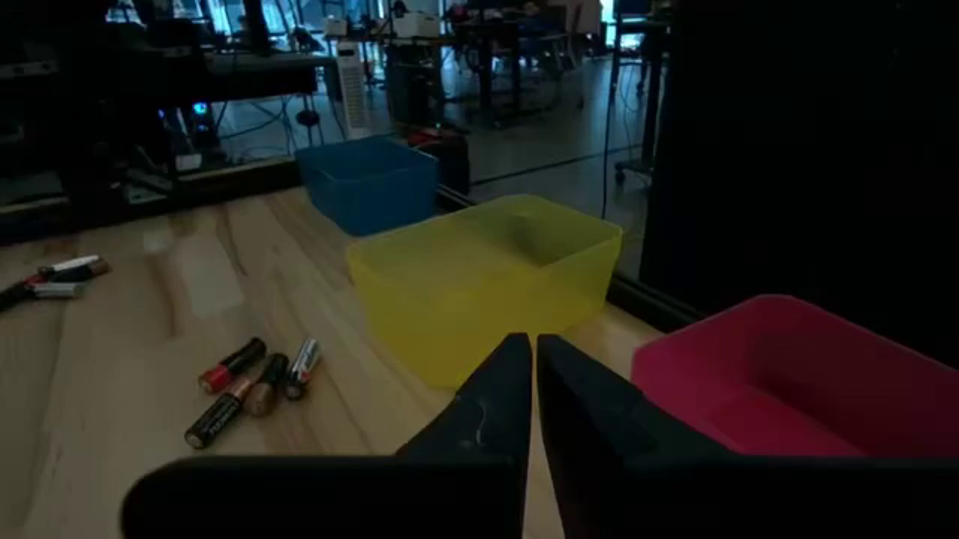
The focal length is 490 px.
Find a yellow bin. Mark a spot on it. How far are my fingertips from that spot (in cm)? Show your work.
Where the fingertips would meet: pixel (530, 354), depth ~ 10.9 cm
Yellow bin: pixel (481, 292), depth ~ 30.3 cm
Ahead = object depth - fingertip depth = 30.3 - 10.9 = 19.4 cm
Right of the fingertips ~ -1.2 cm
Down from the fingertips ~ -0.6 cm
Straight-line distance = sqrt(ahead**2 + right**2 + down**2) = sqrt(19.4**2 + (-1.2)**2 + (-0.6)**2) = 19.4 cm
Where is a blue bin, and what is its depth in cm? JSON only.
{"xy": [381, 177], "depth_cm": 52.4}
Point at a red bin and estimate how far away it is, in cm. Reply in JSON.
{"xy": [790, 384], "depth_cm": 27.5}
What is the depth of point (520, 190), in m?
3.022
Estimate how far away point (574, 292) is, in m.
0.361
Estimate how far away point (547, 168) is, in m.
3.417
